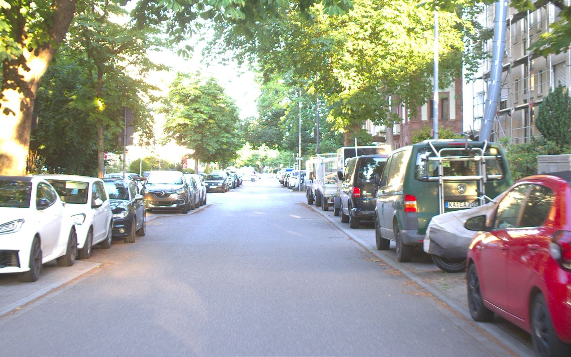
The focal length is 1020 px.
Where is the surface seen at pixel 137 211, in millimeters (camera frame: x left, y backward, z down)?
(3205, -22361, 787)

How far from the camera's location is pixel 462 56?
4153cm

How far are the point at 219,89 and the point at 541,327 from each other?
71.9 m

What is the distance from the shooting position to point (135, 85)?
119ft

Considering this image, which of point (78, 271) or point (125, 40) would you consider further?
point (125, 40)

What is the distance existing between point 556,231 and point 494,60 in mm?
43550

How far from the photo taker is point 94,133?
35.9 meters

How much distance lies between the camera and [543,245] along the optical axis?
7.75m

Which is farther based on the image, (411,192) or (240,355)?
(411,192)

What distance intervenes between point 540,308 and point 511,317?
0.88 metres

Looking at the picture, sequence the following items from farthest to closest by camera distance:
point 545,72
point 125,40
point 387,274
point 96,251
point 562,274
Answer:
point 545,72
point 125,40
point 96,251
point 387,274
point 562,274

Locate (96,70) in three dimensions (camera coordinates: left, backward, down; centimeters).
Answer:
(624, -3399, -347)

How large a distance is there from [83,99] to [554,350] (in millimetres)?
27222

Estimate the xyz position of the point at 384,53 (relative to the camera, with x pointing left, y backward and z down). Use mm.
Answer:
(-3855, -39019, -4618)

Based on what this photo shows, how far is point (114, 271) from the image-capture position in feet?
51.9

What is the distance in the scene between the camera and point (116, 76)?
33443 millimetres

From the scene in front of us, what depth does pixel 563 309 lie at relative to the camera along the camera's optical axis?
23.6 feet

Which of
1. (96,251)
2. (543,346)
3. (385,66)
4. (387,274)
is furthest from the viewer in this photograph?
(385,66)

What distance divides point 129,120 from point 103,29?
541 centimetres

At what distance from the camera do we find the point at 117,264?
55.8 ft

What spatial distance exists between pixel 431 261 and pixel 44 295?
694 centimetres

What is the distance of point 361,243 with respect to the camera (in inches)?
855

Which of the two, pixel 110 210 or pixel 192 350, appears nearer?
pixel 192 350
